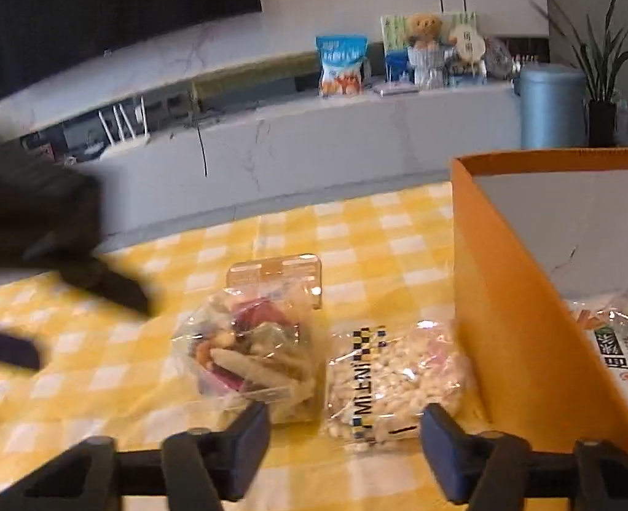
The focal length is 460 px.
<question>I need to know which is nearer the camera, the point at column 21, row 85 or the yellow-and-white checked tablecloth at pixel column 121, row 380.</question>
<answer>the yellow-and-white checked tablecloth at pixel column 121, row 380</answer>
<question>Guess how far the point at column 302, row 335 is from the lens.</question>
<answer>25cm</answer>
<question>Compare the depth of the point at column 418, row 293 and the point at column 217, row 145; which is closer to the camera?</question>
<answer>the point at column 418, row 293</answer>
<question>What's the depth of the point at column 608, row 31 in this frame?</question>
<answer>147cm</answer>
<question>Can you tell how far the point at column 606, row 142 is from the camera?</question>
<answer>164cm</answer>
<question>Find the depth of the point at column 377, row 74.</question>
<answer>175cm</answer>
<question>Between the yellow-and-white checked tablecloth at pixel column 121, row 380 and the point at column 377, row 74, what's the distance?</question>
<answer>170cm</answer>
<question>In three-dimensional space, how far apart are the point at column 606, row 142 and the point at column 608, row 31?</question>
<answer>50cm</answer>
